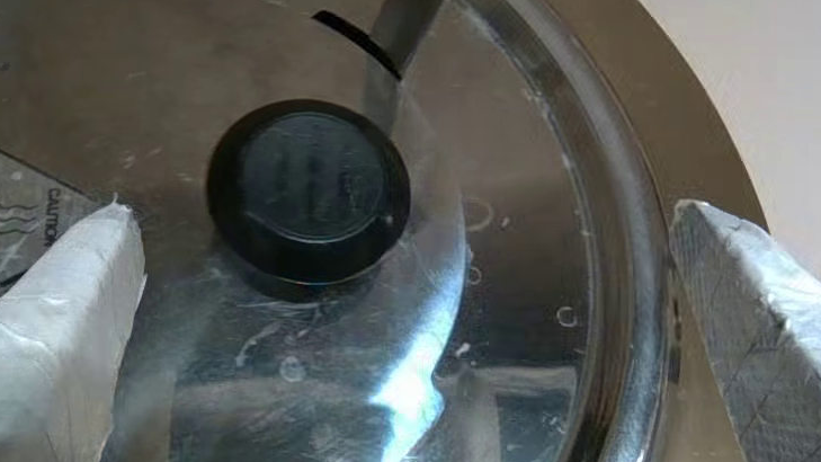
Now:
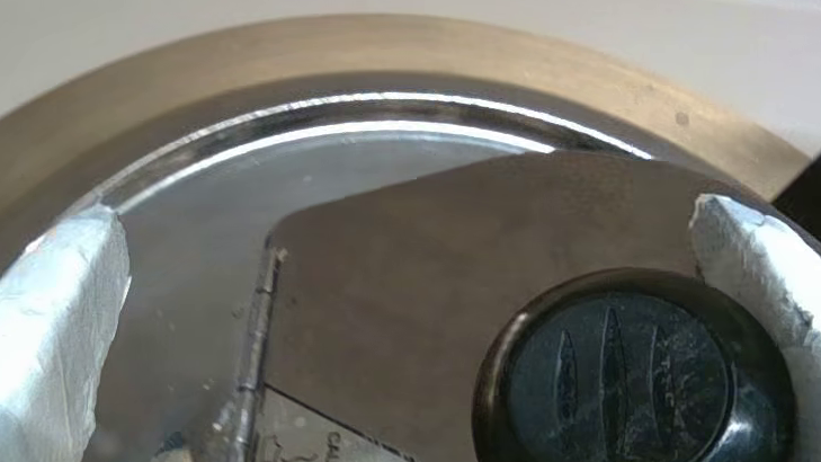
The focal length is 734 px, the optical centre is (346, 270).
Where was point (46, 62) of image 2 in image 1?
out of view
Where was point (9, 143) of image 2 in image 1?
out of view
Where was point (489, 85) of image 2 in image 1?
out of view
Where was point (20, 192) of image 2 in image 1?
out of view
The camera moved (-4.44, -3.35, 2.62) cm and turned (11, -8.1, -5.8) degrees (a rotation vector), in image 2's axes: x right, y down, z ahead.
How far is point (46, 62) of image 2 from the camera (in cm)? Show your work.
Match in image 1: out of view, so can't triangulate
Depth by eye ≈ 22.6 cm
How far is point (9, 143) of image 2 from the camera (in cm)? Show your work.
Match in image 1: out of view, so can't triangulate
Depth by eye ≈ 19.7 cm
